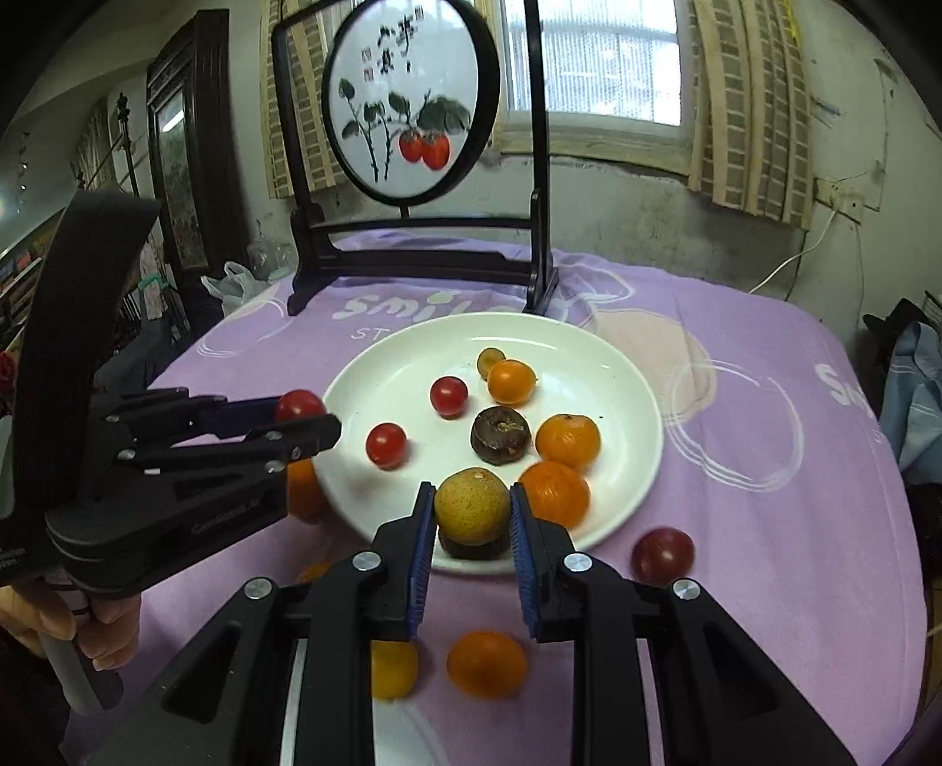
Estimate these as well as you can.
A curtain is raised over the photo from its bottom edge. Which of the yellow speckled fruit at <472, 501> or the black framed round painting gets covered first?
the yellow speckled fruit
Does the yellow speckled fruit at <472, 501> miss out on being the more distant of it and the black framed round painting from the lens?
yes
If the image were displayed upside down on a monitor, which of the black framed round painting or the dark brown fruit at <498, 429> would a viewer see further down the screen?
the black framed round painting
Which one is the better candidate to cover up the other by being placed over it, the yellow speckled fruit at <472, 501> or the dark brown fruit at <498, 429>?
the dark brown fruit
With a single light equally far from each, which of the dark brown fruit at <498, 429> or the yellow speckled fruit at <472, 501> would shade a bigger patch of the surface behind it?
the dark brown fruit
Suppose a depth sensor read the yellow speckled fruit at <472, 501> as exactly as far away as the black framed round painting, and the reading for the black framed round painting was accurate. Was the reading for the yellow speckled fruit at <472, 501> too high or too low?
too high
